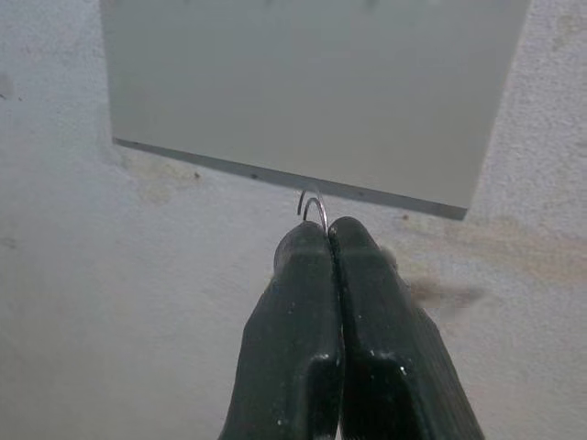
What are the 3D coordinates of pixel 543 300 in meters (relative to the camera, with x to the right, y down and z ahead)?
(0.148, 0.049, 0.218)

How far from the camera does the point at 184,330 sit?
1.177 ft

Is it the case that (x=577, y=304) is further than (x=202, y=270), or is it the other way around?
(x=202, y=270)

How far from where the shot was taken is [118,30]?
0.881 ft

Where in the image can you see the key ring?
(314,204)

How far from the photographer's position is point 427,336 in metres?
0.061

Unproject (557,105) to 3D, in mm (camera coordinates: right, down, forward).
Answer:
(131, -55, 182)

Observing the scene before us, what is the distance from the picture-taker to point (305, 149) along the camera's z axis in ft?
0.791

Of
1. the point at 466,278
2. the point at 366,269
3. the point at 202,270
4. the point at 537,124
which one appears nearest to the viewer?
the point at 366,269

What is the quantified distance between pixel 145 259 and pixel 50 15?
0.213 meters

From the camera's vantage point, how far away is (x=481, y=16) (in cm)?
18.1

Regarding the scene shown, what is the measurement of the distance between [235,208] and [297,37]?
128mm

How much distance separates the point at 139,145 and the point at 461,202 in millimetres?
242

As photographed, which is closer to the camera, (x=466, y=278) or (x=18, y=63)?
(x=466, y=278)

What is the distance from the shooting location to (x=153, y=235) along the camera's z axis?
0.330 m

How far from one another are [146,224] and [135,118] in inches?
3.62

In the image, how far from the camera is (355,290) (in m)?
0.066

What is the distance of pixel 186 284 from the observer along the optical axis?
335 millimetres
